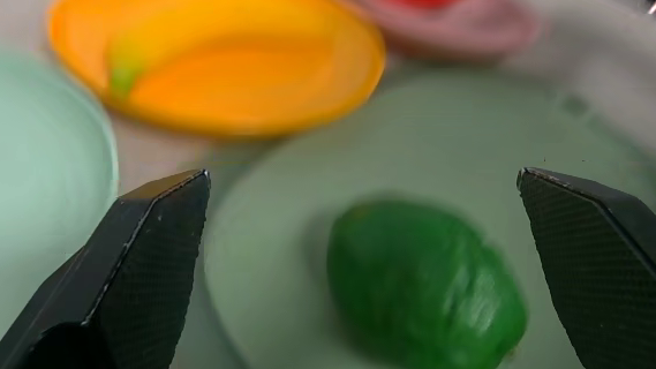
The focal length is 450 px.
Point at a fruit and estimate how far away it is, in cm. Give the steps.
Position in the image: (424, 286)
Opposite edges: (406, 368), (445, 209)
Apparent span = sqrt((445 - 406)^2 + (368 - 209)^2) = 164 px
True span ≈ 5.3 cm
Depth = focal length * true span / apparent span = 450 * 5.3 / 164 = 14.5 cm
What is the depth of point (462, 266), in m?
0.139
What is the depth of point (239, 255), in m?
0.177
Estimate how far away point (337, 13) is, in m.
0.332
